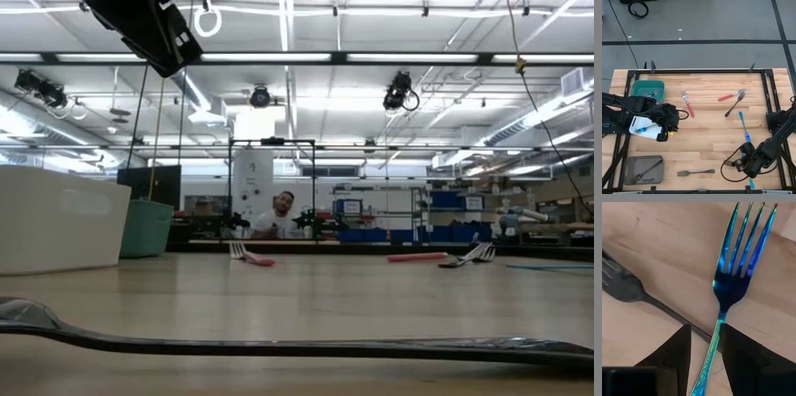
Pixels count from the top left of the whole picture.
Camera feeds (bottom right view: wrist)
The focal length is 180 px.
How far must the arm move sideways so the gripper is aligned with the blue fork located at (737, 272)?
[A] 21mm right
[B] 21mm left

A

Compute the distance along the gripper's forward axis from the finger tips to the blue fork located at (737, 272).

22mm

Should the hand be moved left or right to match up with the dark metal fork located at (616, 277)?
[A] right
[B] left

B

How far ahead of the fingertips is the dark metal fork located at (616, 277), measured along the gripper's pointing direction?
[A] 45mm
[B] 31mm

B

